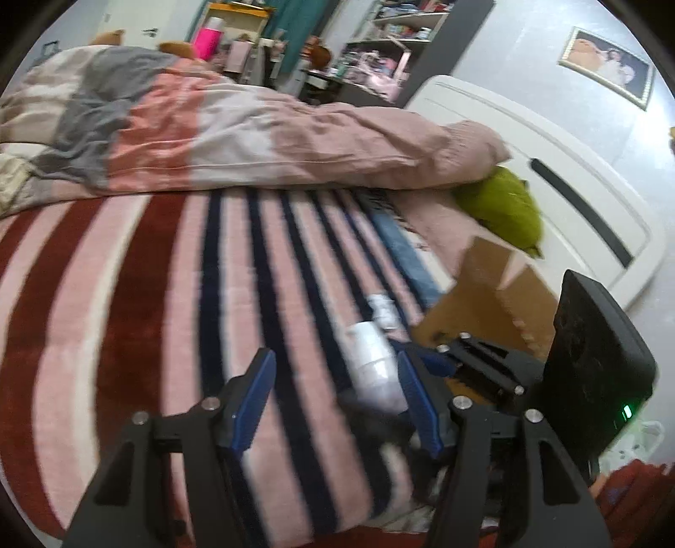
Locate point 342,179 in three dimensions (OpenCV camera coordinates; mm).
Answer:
(14, -245, 565)

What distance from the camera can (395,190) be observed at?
2.233ft

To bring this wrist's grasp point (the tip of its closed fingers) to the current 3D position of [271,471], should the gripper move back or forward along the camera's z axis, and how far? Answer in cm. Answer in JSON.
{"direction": "forward", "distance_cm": 4.2}

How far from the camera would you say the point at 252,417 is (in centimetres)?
8.1

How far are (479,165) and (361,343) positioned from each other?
67.9 cm

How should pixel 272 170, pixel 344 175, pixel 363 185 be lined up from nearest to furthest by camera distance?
pixel 272 170 < pixel 344 175 < pixel 363 185

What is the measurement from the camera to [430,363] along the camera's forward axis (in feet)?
0.529

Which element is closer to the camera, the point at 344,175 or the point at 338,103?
the point at 344,175

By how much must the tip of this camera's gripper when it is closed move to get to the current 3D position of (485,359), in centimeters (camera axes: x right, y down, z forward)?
(11.0, 2.0, 3.2)

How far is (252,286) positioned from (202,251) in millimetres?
86

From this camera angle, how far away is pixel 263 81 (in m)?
1.332

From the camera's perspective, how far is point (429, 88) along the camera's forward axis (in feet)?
3.561

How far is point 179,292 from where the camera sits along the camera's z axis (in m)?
0.251

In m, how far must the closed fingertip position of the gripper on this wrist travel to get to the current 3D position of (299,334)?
0.165

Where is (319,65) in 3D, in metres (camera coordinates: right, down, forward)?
(-0.139, -1.856, 1.591)

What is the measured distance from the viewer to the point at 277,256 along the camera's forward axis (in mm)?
363

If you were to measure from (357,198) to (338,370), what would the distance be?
479mm

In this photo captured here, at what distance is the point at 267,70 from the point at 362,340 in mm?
2001

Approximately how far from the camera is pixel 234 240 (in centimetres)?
34.7

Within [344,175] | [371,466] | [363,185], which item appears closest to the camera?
[371,466]

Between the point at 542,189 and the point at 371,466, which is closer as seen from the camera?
the point at 371,466

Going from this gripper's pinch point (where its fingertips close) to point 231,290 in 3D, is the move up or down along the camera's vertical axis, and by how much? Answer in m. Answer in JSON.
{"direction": "up", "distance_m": 0.029}

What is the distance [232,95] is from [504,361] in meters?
0.597

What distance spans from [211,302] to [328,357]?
5.70 inches

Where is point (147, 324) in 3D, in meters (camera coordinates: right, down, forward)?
(-0.189, 0.039, 0.206)

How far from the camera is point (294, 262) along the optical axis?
0.368m

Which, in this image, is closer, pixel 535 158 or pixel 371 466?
pixel 371 466
